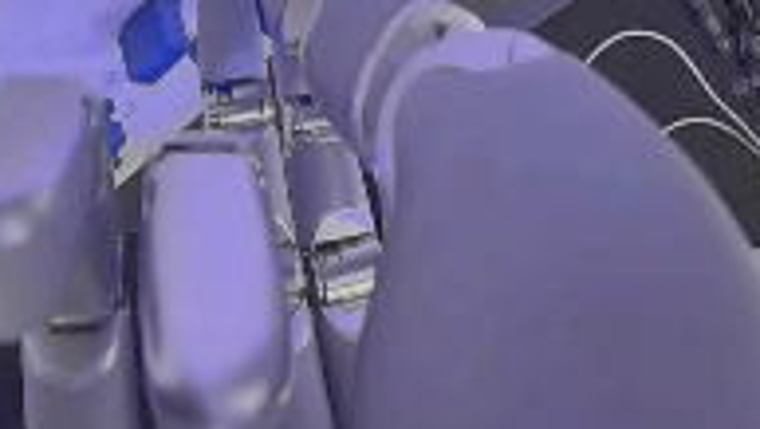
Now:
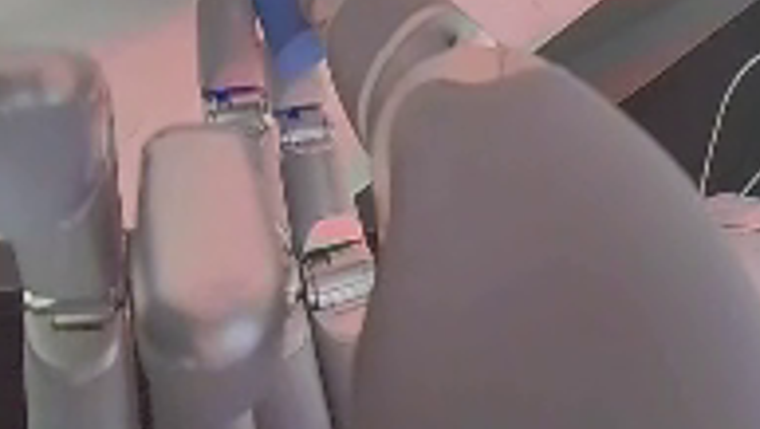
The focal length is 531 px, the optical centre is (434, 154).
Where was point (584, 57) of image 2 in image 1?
hidden
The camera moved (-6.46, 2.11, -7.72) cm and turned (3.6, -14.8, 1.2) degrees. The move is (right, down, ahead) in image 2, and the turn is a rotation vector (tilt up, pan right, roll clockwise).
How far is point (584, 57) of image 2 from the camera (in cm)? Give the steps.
In image 1: hidden, so can't triangulate
Depth ≈ 43.7 cm
